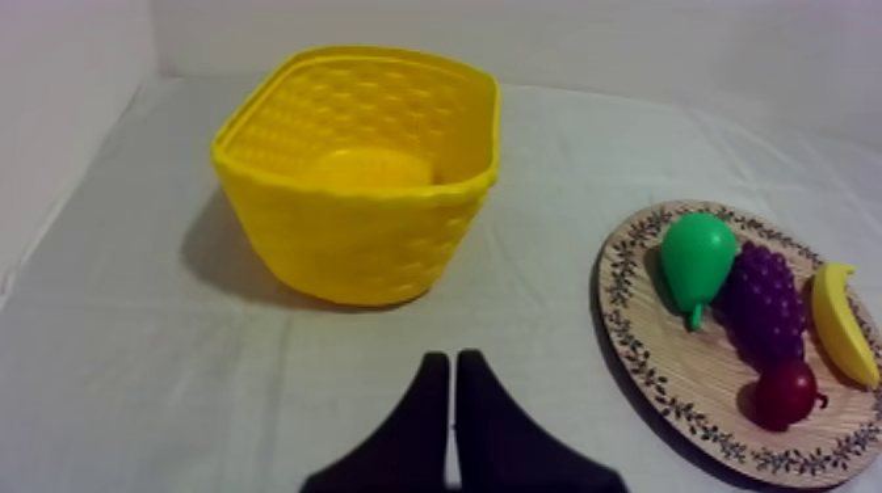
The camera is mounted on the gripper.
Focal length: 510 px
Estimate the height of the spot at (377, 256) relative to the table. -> 6 centimetres
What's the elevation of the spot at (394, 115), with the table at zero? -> 4 centimetres
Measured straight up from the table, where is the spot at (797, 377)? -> 5 centimetres
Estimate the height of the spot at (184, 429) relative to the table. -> 0 centimetres
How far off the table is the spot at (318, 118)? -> 4 centimetres
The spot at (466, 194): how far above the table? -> 11 centimetres
